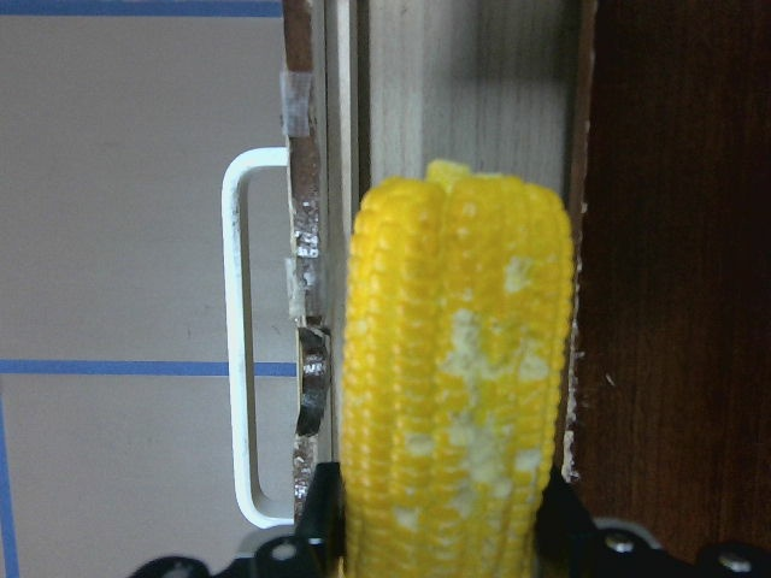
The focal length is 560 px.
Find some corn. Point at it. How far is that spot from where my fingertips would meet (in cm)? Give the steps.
Where the fingertips would meet: at (432, 491), depth ≈ 16.0 cm
Corn: at (461, 261), depth ≈ 12.0 cm
Ahead = object depth − fingertip depth = 12.0 − 16.0 = -4.0 cm
Right of the fingertips ≈ 0.3 cm
Down from the fingertips ≈ -6.4 cm
Straight-line distance = √(ahead² + right² + down²) = √((-4.0)² + 0.3² + (-6.4)²) = 7.6 cm
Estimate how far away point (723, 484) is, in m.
0.186
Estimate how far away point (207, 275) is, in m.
0.387
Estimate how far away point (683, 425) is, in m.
0.183
